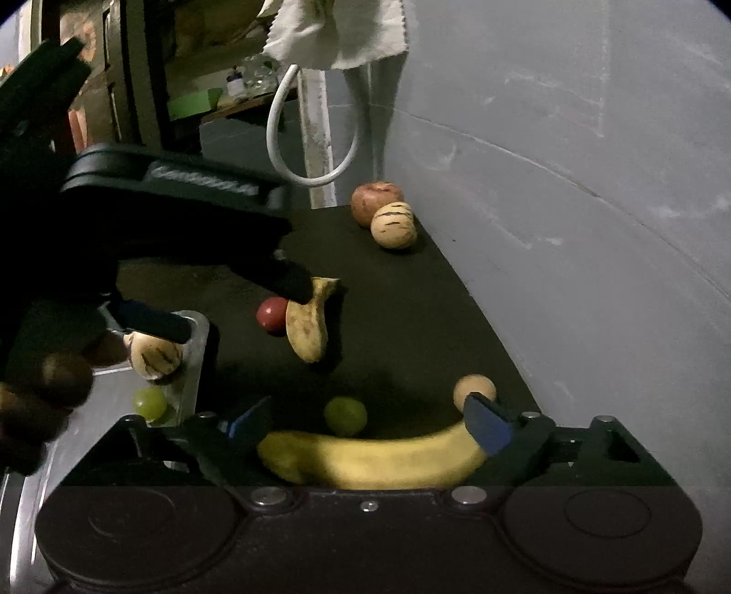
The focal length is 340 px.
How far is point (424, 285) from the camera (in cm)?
33.0
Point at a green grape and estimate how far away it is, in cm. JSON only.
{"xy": [148, 400], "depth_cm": 20.3}
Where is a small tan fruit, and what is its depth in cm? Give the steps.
Pixel: (392, 225)
Edge pixels: (388, 204), (397, 249)
Size in pixels = √((397 - 388)² + (249 - 204)²) = 46 px
True size ≈ 5.0 cm
Distance = focal length × true size / size in pixels = 340 × 5.0 / 46 = 37.0 cm
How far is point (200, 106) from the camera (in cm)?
140.8
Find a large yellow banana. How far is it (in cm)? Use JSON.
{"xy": [442, 458], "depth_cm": 15.8}
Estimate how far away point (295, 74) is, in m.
0.467
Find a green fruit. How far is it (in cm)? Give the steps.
Pixel: (346, 417)
Edge pixels: (324, 417), (367, 417)
Size in pixels = 367 - 324 = 43 px
True size ≈ 2.5 cm
Distance = focal length × true size / size in pixels = 340 × 2.5 / 43 = 19.8 cm
